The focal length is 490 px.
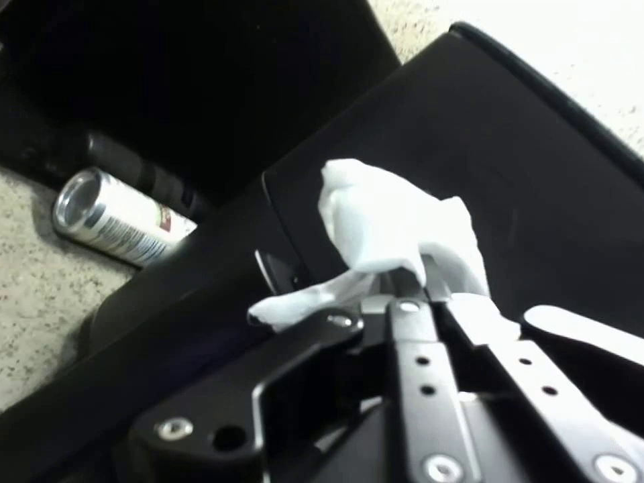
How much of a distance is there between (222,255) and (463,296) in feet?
0.50

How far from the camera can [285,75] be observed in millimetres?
404

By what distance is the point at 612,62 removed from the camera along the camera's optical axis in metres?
0.47

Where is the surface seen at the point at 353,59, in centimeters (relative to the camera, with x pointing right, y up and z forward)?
(2.7, 15.2, 41.1)

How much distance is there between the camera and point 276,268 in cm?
19.1

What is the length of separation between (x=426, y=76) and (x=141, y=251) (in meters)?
0.26

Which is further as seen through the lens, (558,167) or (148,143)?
(148,143)

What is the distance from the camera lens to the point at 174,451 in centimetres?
8.1

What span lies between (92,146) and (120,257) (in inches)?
3.50

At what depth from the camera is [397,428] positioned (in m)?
0.08

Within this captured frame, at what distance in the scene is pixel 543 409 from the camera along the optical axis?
0.08m

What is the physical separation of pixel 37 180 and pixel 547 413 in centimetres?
40.0

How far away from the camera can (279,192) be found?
26.1 cm

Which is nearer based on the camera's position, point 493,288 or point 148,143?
point 493,288

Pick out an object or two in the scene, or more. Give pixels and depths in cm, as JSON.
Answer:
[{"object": "tissue", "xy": [384, 218], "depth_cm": 15.0}, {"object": "can", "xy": [122, 218], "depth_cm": 36.2}]

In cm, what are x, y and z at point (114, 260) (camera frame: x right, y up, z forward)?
(-16.4, -1.5, 39.0)

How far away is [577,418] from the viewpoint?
0.257 feet

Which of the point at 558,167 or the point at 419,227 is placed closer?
the point at 419,227
